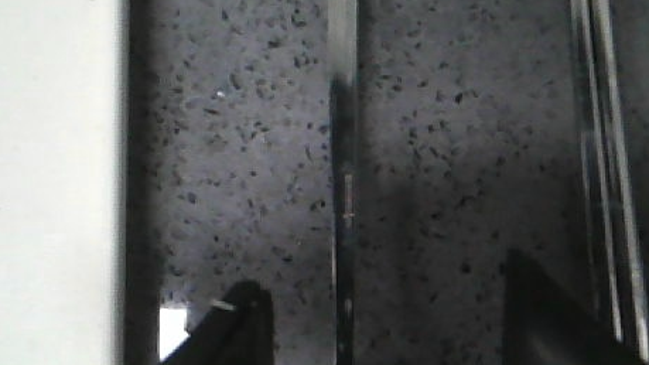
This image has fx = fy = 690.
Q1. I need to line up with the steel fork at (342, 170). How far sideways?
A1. 1.2 centimeters left

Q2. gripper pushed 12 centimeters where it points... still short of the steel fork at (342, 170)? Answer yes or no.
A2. no

